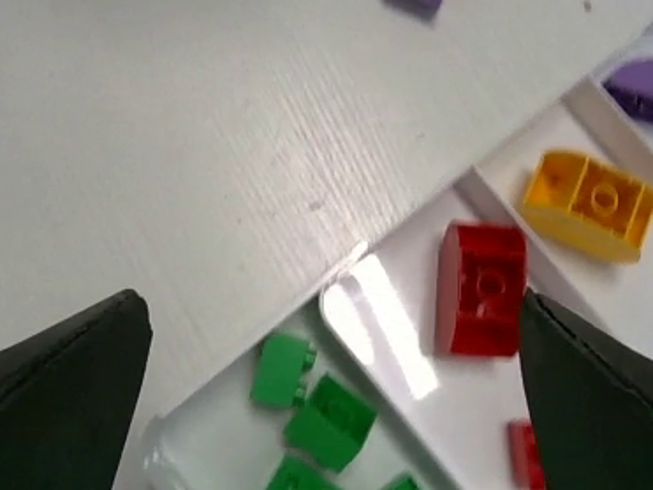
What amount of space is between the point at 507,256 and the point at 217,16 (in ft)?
0.656

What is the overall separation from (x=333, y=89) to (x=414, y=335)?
0.137 m

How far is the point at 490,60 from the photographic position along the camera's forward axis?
14.81 inches

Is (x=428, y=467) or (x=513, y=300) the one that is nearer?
(x=513, y=300)

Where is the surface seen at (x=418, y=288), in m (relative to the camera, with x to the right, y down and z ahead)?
(0.046, 0.022, 0.347)

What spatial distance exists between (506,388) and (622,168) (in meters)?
0.136

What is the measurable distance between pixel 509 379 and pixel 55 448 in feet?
0.892

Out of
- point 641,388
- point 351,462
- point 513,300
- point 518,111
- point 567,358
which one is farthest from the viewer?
point 518,111

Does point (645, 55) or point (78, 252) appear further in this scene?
point (645, 55)

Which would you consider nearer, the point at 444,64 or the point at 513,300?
the point at 513,300

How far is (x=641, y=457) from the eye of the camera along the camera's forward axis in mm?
85

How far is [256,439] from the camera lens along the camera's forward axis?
33.2 centimetres

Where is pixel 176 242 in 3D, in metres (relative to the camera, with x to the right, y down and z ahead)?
(-0.074, -0.001, 0.348)

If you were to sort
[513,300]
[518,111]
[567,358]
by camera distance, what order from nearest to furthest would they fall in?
[567,358] < [513,300] < [518,111]

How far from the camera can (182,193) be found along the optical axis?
353 mm

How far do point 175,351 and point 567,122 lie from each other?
23.8 cm

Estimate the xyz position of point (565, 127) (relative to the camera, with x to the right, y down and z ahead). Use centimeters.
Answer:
(13.0, -6.4, 36.8)

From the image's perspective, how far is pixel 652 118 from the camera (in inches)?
14.39

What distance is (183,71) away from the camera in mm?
364

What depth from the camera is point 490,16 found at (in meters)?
0.381

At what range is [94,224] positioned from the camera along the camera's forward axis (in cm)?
34.7

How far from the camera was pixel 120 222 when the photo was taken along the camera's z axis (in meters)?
0.348

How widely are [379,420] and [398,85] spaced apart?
175 millimetres
